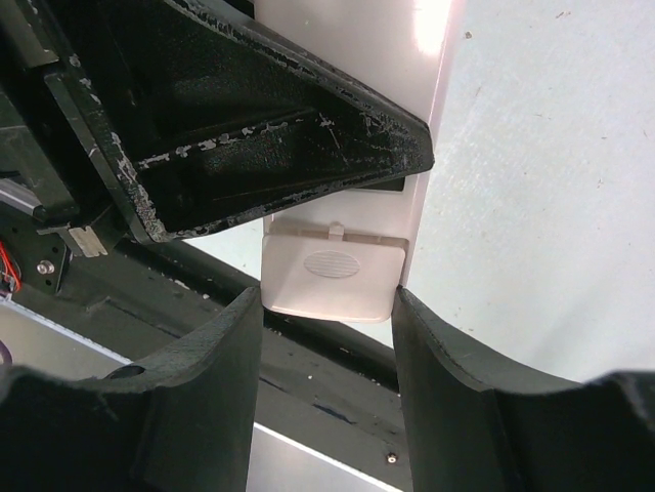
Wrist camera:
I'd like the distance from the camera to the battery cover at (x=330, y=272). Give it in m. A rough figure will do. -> 0.14 m.
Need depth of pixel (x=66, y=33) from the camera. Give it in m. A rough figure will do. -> 0.09 m.
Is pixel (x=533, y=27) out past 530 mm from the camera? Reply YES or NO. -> NO.
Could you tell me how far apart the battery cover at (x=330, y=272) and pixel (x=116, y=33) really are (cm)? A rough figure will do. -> 9 cm.
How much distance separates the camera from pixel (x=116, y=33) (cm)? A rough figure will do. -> 9 cm.
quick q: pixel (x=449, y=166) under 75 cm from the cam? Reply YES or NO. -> YES.
